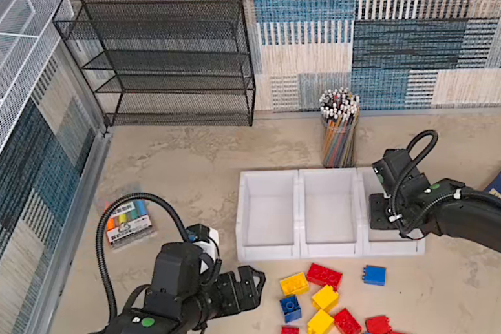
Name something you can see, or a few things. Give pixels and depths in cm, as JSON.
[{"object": "red brick", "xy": [344, 322], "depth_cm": 88.4}, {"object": "yellow brick", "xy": [297, 285], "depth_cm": 93.2}, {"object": "small blue brick", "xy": [372, 275], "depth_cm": 94.5}, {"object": "dark blue brick", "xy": [291, 306], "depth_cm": 87.5}, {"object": "yellow brick", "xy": [322, 322], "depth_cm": 87.1}, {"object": "cup of coloured pencils", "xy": [340, 108], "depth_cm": 98.1}]
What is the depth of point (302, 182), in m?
1.007
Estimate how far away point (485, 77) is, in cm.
119.8
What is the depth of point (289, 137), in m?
1.200
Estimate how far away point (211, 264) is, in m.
0.680
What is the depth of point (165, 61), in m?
1.129
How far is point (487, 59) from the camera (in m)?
1.159
